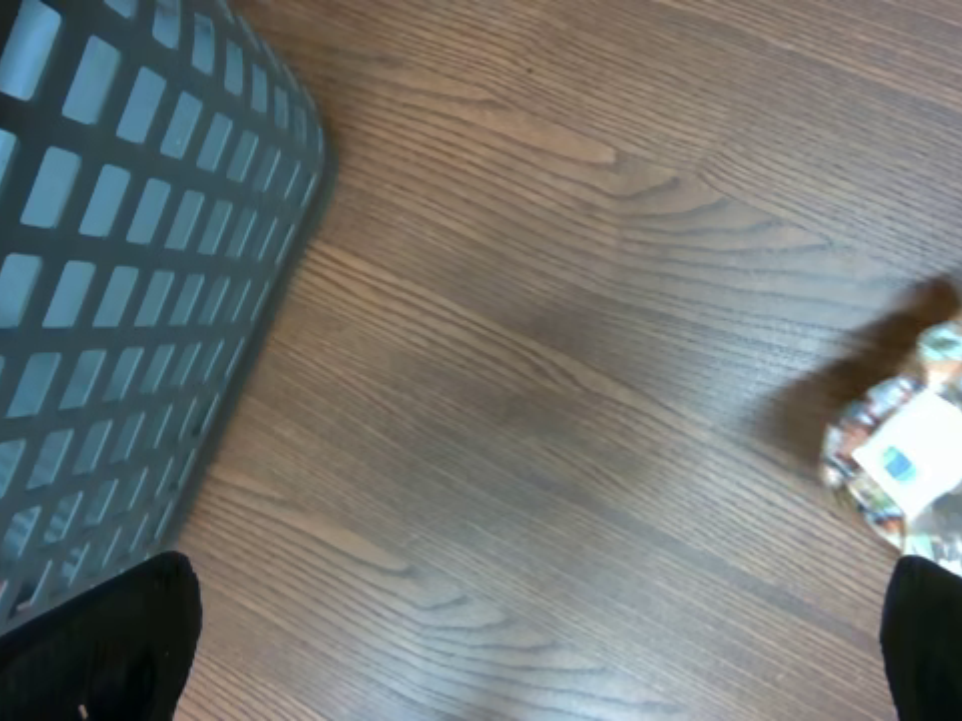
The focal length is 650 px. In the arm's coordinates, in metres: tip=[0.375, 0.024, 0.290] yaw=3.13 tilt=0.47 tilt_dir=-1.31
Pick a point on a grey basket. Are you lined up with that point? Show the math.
Grey basket: at (111, 159)
Going straight down, the gripper lands at: (599, 416)
Offset right in the picture ≈ -0.172 m
Offset up in the picture ≈ 0.105 m
Picture right, in the arm's axes = (cos(yaw), sin(yaw)) = (cos(3.13), sin(3.13)) = (-1.000, 0.012)
Picture up, in the arm's axes = (-sin(yaw), cos(yaw)) = (-0.012, -1.000)
Move = offset right × picture right + offset up × picture up = -0.172 × (-1.000, 0.012) + 0.105 × (-0.012, -1.000) = (0.171, -0.107) m
Goal = tip + move = (0.375, 0.024) + (0.171, -0.107) = (0.546, -0.083) m
Length of the move = √(0.171² + (-0.107)²) = 0.202 m
Lined up (within 0.02 m)? 0.202 ≥ 0.02, so no
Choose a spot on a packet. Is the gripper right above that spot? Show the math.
Packet: at (946, 461)
Going straight down, the gripper lands at: (599, 416)
Offset right in the picture ≈ 0.169 m
Offset up in the picture ≈ -0.013 m
Picture right, in the arm's axes = (cos(yaw), sin(yaw)) = (cos(3.13), sin(3.13)) = (-1.000, 0.012)
Picture up, in the arm's axes = (-sin(yaw), cos(yaw)) = (-0.012, -1.000)
Move = offset right × picture right + offset up × picture up = 0.169 × (-1.000, 0.012) + (-0.013) × (-0.012, -1.000) = (-0.169, 0.015) m
Goal = tip + move = (0.375, 0.024) + (-0.169, 0.015) = (0.206, 0.039) m
Length of the move = √((-0.169)² + 0.015²) = 0.170 m
Lined up (within 0.02 m)? 0.170 ≥ 0.02, so no
